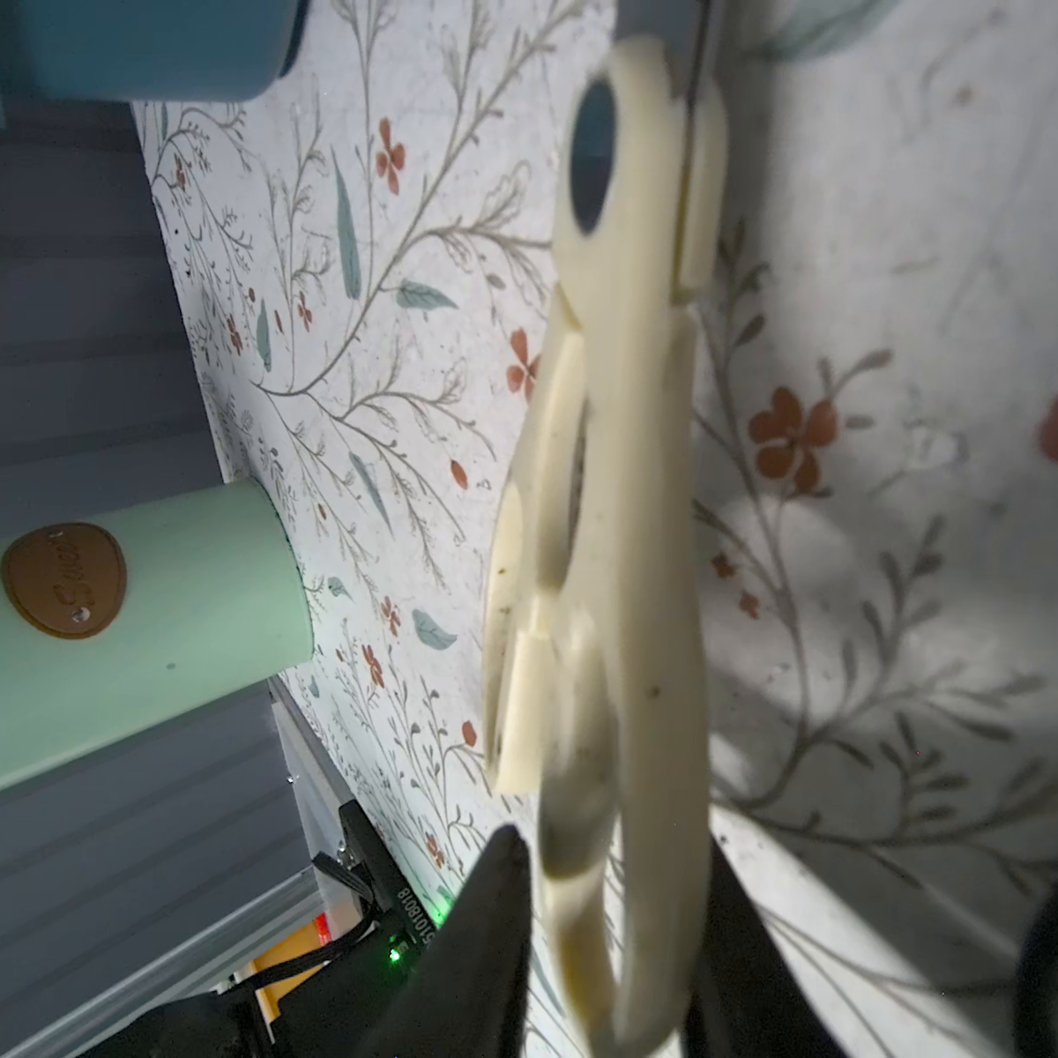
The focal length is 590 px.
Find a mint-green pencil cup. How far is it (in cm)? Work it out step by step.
Pixel: (6, 655)
Edges: (11, 540), (66, 761)
Size in pixels = sqrt((66 - 11)^2 + (761 - 540)^2) = 228 px
Physical size ≈ 9.4 cm
Distance from the camera = focal length * physical size / size in pixels = 590 * 9.4 / 228 = 24.3 cm
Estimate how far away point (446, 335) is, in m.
0.136
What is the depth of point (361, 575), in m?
0.228
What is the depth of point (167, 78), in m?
0.143
